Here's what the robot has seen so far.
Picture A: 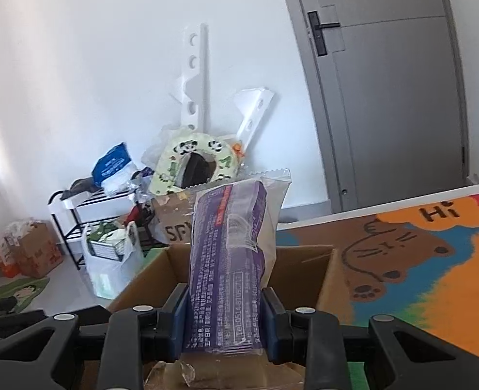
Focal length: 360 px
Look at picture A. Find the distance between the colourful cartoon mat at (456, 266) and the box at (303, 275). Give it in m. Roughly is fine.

around 0.2 meters

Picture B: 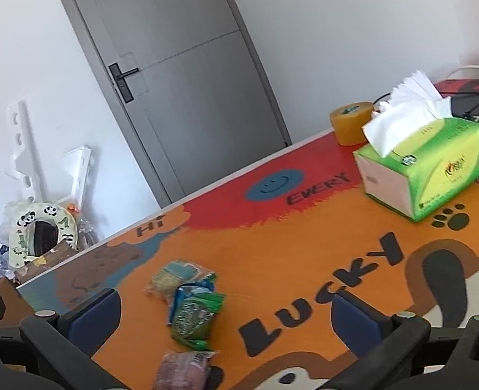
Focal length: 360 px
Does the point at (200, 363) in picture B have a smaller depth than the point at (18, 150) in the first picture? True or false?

true

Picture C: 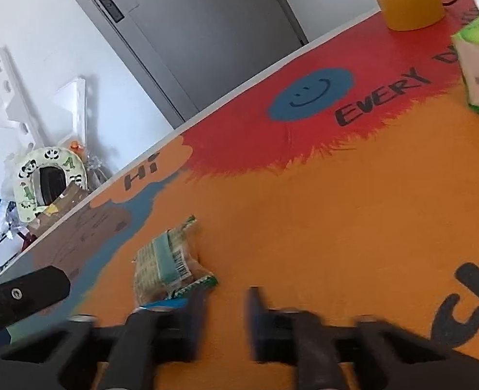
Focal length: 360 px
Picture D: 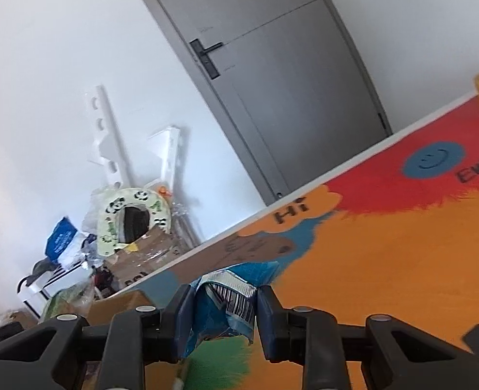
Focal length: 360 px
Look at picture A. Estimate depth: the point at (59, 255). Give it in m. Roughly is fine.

around 2.2 meters

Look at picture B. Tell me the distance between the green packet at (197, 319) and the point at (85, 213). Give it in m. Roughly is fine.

around 1.8 meters

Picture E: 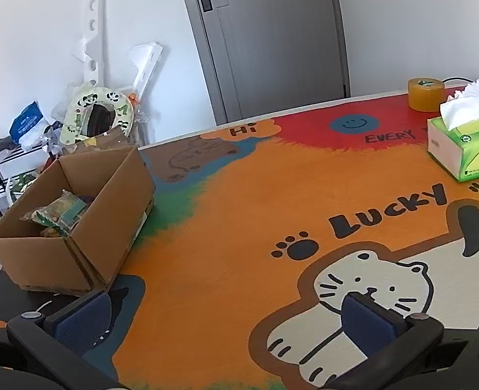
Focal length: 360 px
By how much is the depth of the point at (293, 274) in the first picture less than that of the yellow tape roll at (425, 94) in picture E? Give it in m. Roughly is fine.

0.3 meters

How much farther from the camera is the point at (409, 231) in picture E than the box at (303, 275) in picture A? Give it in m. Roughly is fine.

0.1 meters

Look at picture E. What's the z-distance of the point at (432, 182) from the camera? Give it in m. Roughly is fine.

around 0.4 meters

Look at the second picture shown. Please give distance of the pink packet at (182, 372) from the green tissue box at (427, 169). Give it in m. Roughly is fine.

around 0.3 meters

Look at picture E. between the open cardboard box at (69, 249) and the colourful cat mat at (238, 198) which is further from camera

the colourful cat mat

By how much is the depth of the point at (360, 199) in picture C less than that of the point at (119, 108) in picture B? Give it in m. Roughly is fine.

1.6 meters

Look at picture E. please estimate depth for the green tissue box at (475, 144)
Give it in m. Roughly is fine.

around 0.4 meters

